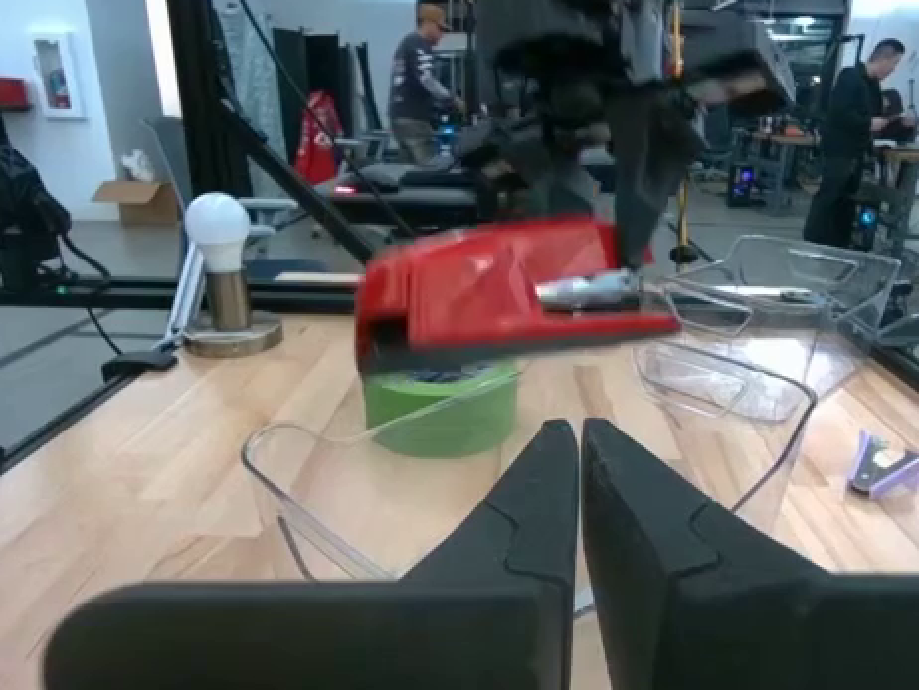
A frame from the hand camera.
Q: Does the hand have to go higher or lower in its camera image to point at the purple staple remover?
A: Down
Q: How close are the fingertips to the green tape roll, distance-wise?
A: 37.0 cm
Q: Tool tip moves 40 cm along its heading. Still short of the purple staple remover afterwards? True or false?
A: False
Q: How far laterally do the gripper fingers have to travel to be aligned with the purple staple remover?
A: Right by 22.9 cm
